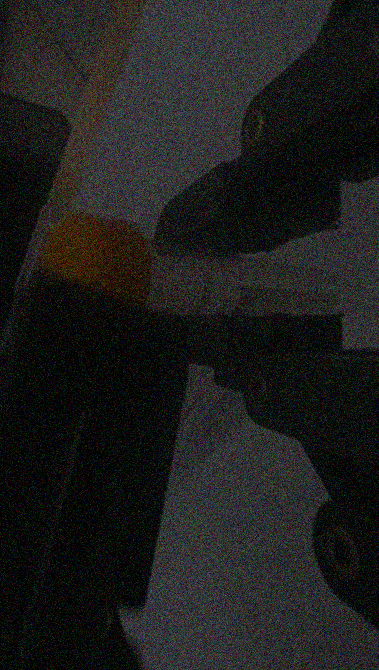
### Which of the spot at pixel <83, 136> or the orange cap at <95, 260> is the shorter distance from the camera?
The orange cap at <95, 260>.

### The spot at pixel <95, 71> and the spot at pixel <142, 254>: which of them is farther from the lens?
The spot at pixel <95, 71>.

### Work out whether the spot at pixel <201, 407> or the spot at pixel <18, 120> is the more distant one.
The spot at pixel <18, 120>.

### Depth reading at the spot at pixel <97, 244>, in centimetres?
6.6cm.

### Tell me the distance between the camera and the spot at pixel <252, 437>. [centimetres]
24.4cm.

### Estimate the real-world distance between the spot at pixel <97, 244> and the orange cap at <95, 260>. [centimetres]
0.3cm.

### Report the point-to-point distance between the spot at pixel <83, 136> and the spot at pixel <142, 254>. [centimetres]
42.8cm.

